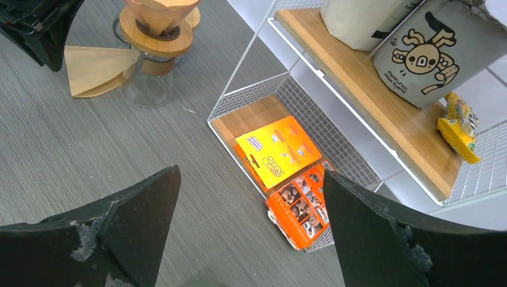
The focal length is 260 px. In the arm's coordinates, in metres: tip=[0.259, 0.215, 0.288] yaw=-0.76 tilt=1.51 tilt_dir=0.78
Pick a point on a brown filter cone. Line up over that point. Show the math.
Brown filter cone: pixel (161, 14)
Spot straight below the gripper: (169, 261)
Error right in the image ≈ -0.086 m
Error up in the image ≈ 0.211 m
Image right, in the arm's axes = (cos(yaw), sin(yaw)) = (cos(-0.76), sin(-0.76)) = (0.725, -0.689)
Image up, in the arm's axes = (-sin(yaw), cos(yaw)) = (0.689, 0.725)
Move = error right × image right + error up × image up = -0.086 × (0.725, -0.689) + 0.211 × (0.689, 0.725) = (0.083, 0.212) m
New position = tip + move = (0.259, 0.215) + (0.083, 0.212) = (0.342, 0.427) m
Distance to move = √(0.083² + 0.212²) = 0.228 m
Lined up already (within 0.02 m)? 0.228 ≥ 0.02, so no
